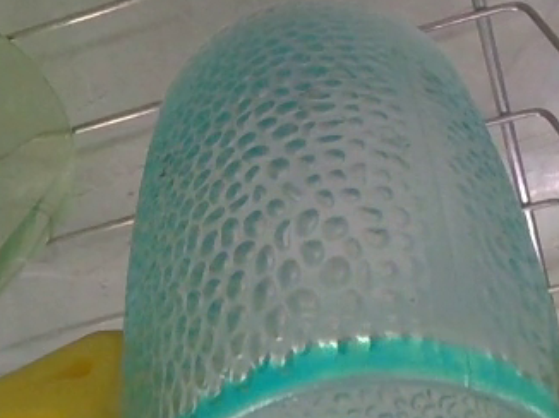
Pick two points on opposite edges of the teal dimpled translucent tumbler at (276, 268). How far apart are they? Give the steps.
Actual size ~ 5.2 cm
Endpoints: (131, 268), (540, 268)
Size in pixels = 540 - 131 = 409 px
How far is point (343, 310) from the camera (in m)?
0.069
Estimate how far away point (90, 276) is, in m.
0.229
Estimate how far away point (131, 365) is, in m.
0.078
